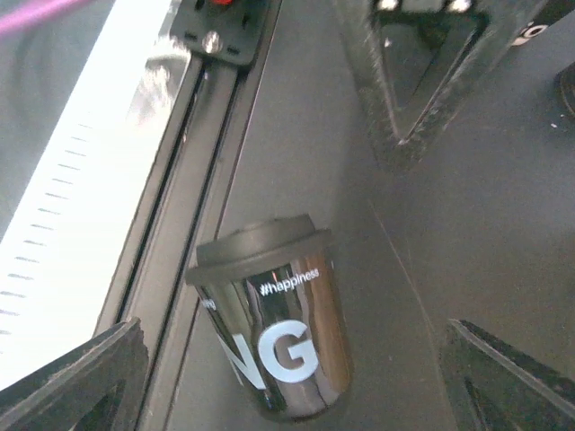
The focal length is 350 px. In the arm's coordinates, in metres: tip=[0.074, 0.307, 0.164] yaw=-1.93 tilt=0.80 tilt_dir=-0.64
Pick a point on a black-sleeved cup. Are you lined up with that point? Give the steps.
Black-sleeved cup: pixel (264, 282)
Spot straight below the gripper: (248, 334)
Error right in the image ≈ 0.005 m
Error up in the image ≈ 0.023 m
Image right, in the arm's axes = (cos(yaw), sin(yaw)) = (cos(-1.93), sin(-1.93)) = (-0.352, -0.936)
Image up, in the arm's axes = (-sin(yaw), cos(yaw)) = (0.936, -0.352)
Move = error right × image right + error up × image up = 0.005 × (-0.352, -0.936) + 0.023 × (0.936, -0.352) = (0.020, -0.013) m
New position = tip + move = (0.074, 0.307) + (0.020, -0.013) = (0.094, 0.294) m
Length of the move = √(0.020² + (-0.013)²) = 0.024 m
Lined up (within 0.02 m)? 0.024 ≥ 0.02, so no
